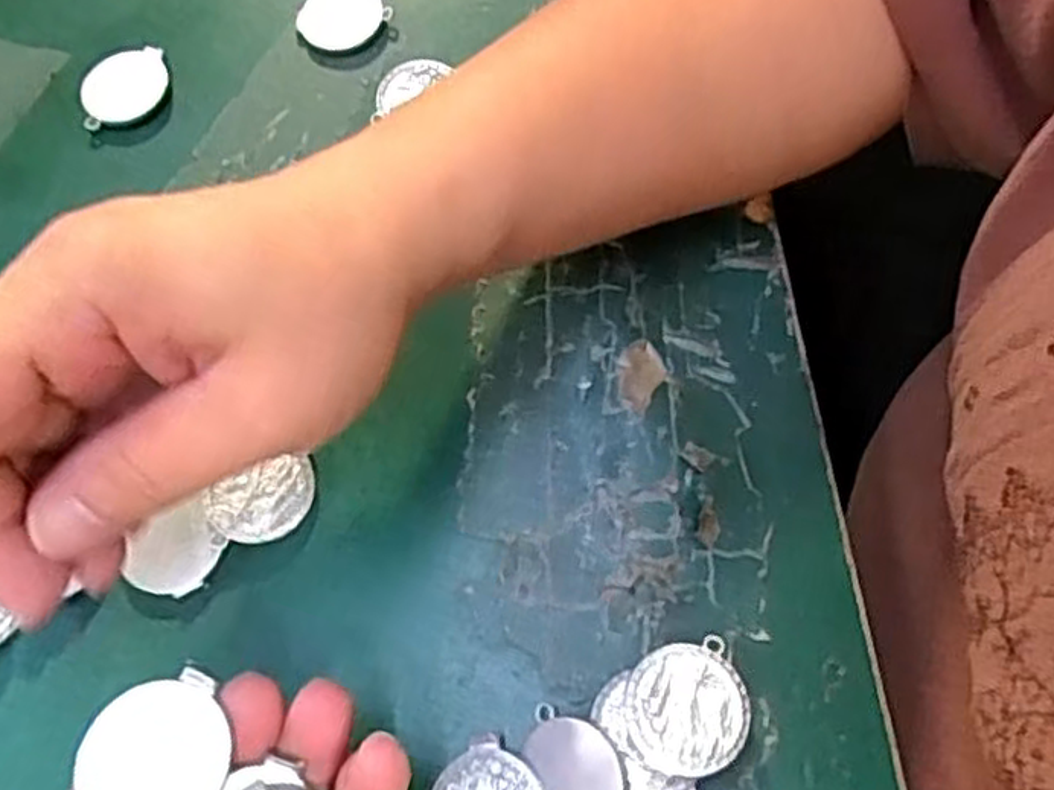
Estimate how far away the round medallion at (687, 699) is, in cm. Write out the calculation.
Opposite edges: (687, 643), (687, 781)
Physical size ≈ 3.3 cm
Apparent size = 781 - 643 = 138 px
Focal length ≈ 970 px
Distance = focal length · physical size / apparent size = 970 · 3.3 / 138 = 23.2 cm
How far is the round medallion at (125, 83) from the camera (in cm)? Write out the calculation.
Opposite edges: (79, 88), (171, 87)
Physical size ≈ 3.2 cm
Apparent size = √((171 - 79)² + (88 - 87)²) = 92 px
Distance = focal length · physical size / apparent size = 970 · 3.2 / 92 = 33.7 cm
